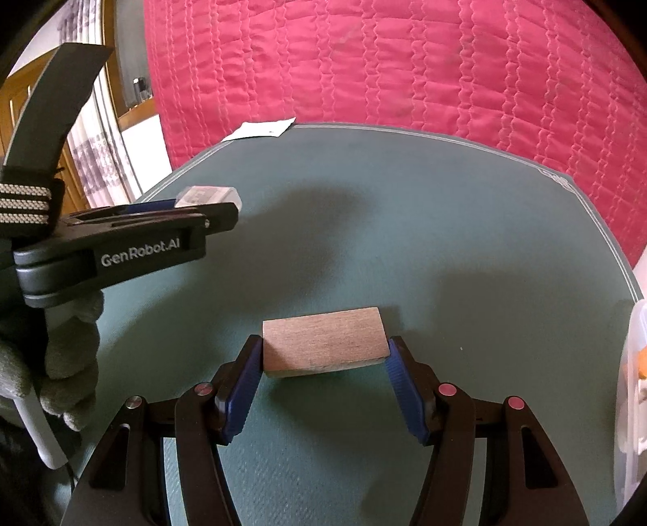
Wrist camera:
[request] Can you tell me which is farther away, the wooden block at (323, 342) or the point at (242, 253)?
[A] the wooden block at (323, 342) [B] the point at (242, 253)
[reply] [B] the point at (242, 253)
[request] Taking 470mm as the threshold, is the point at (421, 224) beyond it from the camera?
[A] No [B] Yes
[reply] [A] No
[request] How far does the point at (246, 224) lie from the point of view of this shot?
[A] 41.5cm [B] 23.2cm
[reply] [B] 23.2cm
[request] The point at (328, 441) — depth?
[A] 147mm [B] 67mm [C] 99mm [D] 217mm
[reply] [C] 99mm
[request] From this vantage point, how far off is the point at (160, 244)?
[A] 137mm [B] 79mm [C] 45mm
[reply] [B] 79mm
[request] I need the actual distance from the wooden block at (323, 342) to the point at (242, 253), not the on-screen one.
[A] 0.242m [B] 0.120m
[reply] [B] 0.120m
